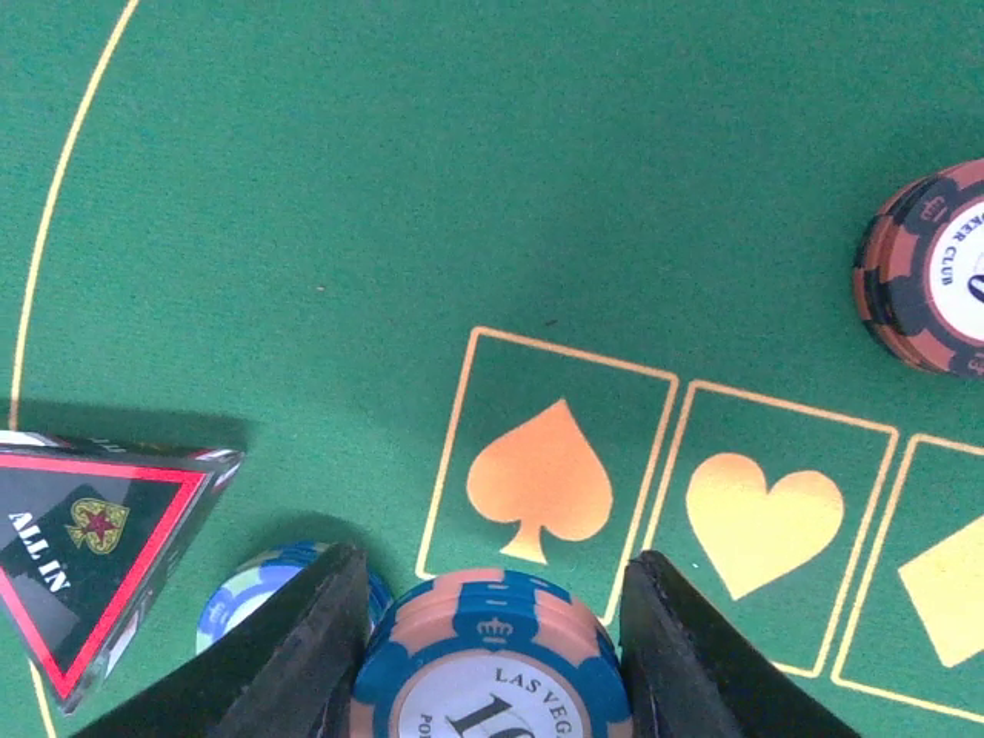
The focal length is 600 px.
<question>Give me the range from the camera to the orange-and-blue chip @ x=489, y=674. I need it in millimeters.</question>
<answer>Somewhere near 79 millimeters.</answer>
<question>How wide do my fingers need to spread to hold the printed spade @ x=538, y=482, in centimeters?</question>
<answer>Roughly 2.6 centimeters.</answer>
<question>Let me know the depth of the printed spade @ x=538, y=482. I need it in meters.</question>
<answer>The printed spade @ x=538, y=482 sits about 0.125 meters away.</answer>
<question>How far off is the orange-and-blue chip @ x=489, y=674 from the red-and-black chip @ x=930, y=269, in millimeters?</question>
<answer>It's about 101 millimeters.</answer>
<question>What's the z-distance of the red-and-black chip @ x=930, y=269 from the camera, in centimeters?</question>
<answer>Approximately 10.6 centimeters.</answer>
